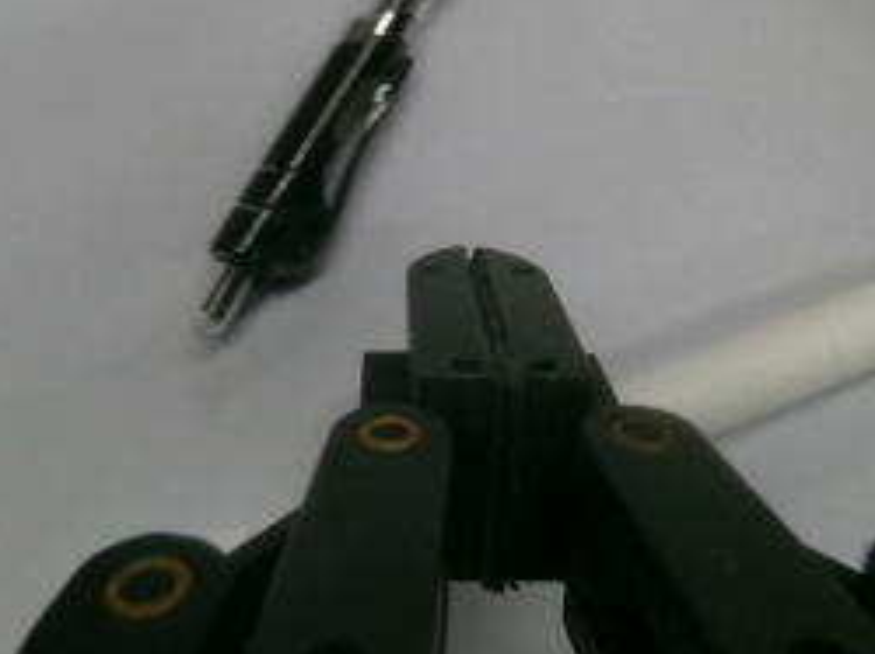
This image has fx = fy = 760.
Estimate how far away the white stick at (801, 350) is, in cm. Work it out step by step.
Physical span ≈ 1.3 cm
Opposite edges: (788, 317), (818, 392)
Apparent span = sqrt((818 - 788)^2 + (392 - 317)^2) = 81 px
Depth = focal length * physical span / apparent span = 760 * 1.3 / 81 = 12.2 cm
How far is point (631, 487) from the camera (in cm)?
6.4
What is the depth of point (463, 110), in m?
0.14
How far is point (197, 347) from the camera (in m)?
0.12
